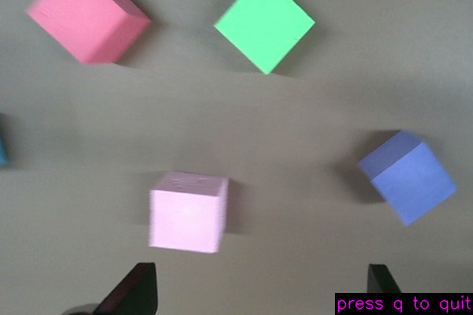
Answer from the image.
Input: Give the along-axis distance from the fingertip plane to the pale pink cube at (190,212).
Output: 17.7 cm
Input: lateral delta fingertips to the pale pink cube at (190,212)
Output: 8.0 cm left
